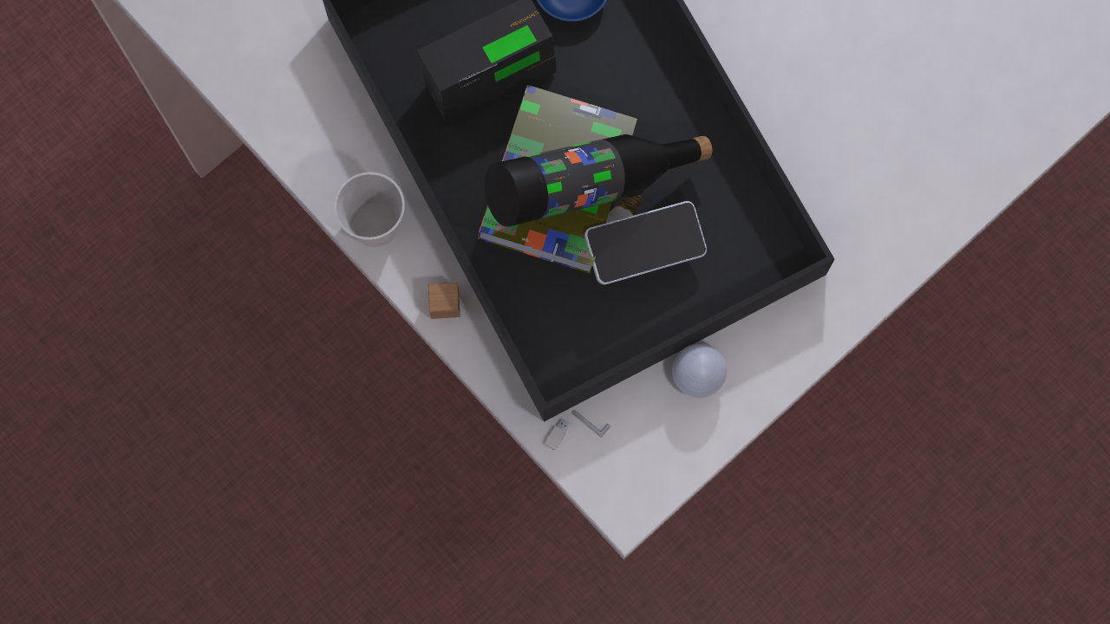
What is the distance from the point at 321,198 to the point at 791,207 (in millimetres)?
591

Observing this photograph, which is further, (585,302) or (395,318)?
(395,318)

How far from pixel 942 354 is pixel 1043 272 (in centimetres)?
23.7

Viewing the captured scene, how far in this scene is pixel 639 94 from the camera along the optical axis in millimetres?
2394

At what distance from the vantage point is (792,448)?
321.6cm

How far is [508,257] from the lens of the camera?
7.686 feet

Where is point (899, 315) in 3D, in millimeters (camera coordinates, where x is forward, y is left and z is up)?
(3272, -604, -5)

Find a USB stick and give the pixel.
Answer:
(557, 434)

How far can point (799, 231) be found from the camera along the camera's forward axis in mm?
2329

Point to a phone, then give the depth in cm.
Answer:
(645,242), 228.4 cm

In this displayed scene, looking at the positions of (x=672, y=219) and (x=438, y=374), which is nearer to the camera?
(x=672, y=219)

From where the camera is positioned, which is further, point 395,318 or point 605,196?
point 395,318

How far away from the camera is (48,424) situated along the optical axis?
3.227 meters

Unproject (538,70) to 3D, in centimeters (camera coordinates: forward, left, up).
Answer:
(236.5, 2.0, 30.6)

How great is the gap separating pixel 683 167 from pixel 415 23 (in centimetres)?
39.5

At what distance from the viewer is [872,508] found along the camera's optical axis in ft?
10.471

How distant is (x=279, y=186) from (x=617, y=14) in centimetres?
108.5

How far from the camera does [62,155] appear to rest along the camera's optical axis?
3342mm

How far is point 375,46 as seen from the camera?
7.905ft
